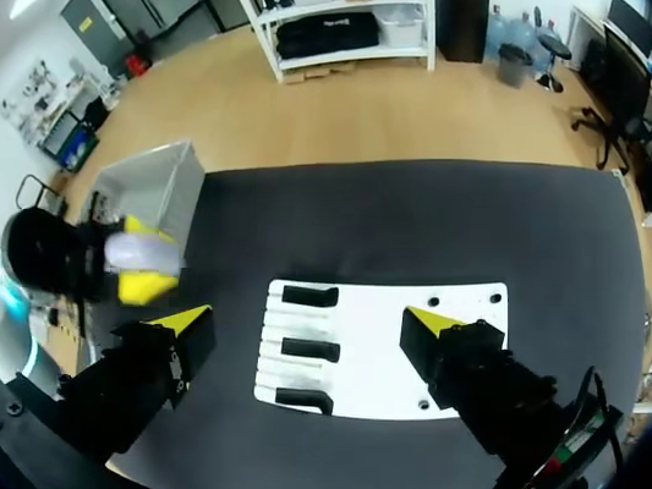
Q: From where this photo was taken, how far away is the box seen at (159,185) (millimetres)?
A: 457
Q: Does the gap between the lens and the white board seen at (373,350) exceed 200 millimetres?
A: yes
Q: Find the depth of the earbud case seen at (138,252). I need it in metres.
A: 0.137
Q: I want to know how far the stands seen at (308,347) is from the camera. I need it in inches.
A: 10.5
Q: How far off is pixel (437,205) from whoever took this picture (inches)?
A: 12.5
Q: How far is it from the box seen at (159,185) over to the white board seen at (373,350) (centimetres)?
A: 50.6
